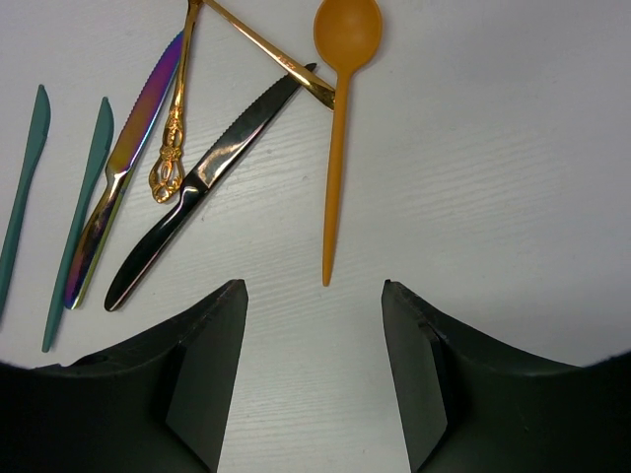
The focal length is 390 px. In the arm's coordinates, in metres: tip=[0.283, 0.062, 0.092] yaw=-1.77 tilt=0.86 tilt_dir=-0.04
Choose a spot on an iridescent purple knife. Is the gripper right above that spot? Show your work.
Iridescent purple knife: pixel (128, 150)
Spot straight below the gripper: (341, 267)
Gap right in the image: about -0.145 m
Gap up in the image: about 0.079 m
Image right, in the arm's axes = (cos(yaw), sin(yaw)) = (cos(-1.77), sin(-1.77)) = (-0.198, -0.980)
Image up, in the arm's axes = (-sin(yaw), cos(yaw)) = (0.980, -0.198)
Move = gap right * image right + gap up * image up = -0.145 * (-0.198, -0.980) + 0.079 * (0.980, -0.198) = (0.106, 0.126) m
New position = tip + move = (0.283, 0.062) + (0.106, 0.126) = (0.389, 0.188) m
Length of the move = sqrt(0.106^2 + 0.126^2) = 0.165 m
Lined up (within 0.02 m)? 0.165 >= 0.02, so no
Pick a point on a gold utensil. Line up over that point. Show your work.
Gold utensil: pixel (168, 171)
Spot straight below the gripper: (341, 267)
Gap right in the image: about -0.117 m
Gap up in the image: about 0.063 m
Image right, in the arm's axes = (cos(yaw), sin(yaw)) = (cos(-1.77), sin(-1.77)) = (-0.198, -0.980)
Image up, in the arm's axes = (-sin(yaw), cos(yaw)) = (0.980, -0.198)
Move = gap right * image right + gap up * image up = -0.117 * (-0.198, -0.980) + 0.063 * (0.980, -0.198) = (0.085, 0.102) m
New position = tip + move = (0.283, 0.062) + (0.085, 0.102) = (0.368, 0.164) m
Length of the move = sqrt(0.085^2 + 0.102^2) = 0.133 m
Lined up before moving (within 0.02 m)? 0.133 >= 0.02, so no
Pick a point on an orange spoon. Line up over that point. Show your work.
Orange spoon: pixel (347, 25)
Spot straight below the gripper: (341, 267)
Gap right in the image: about 0.005 m
Gap up in the image: about 0.145 m
Image right, in the arm's axes = (cos(yaw), sin(yaw)) = (cos(-1.77), sin(-1.77)) = (-0.198, -0.980)
Image up, in the arm's axes = (-sin(yaw), cos(yaw)) = (0.980, -0.198)
Move = gap right * image right + gap up * image up = 0.005 * (-0.198, -0.980) + 0.145 * (0.980, -0.198) = (0.141, -0.034) m
New position = tip + move = (0.283, 0.062) + (0.141, -0.034) = (0.424, 0.028) m
Length of the move = sqrt(0.141^2 + (-0.034)^2) = 0.145 m
Lined up before moving (within 0.02 m)? 0.145 >= 0.02, so no
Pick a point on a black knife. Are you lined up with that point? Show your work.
Black knife: pixel (215, 165)
Spot straight below the gripper: (341, 267)
Gap right in the image: about -0.082 m
Gap up in the image: about 0.066 m
Image right, in the arm's axes = (cos(yaw), sin(yaw)) = (cos(-1.77), sin(-1.77)) = (-0.198, -0.980)
Image up, in the arm's axes = (-sin(yaw), cos(yaw)) = (0.980, -0.198)
Move = gap right * image right + gap up * image up = -0.082 * (-0.198, -0.980) + 0.066 * (0.980, -0.198) = (0.081, 0.067) m
New position = tip + move = (0.283, 0.062) + (0.081, 0.067) = (0.364, 0.129) m
Length of the move = sqrt(0.081^2 + 0.067^2) = 0.105 m
Lined up (within 0.02 m)? 0.105 >= 0.02, so no
